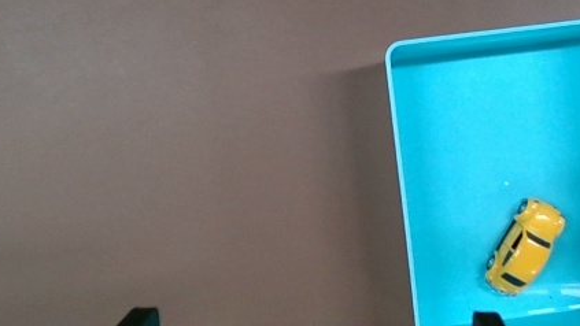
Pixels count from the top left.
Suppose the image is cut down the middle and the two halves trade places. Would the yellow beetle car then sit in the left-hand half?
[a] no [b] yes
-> [b]
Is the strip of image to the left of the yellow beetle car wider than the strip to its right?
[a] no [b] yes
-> [b]
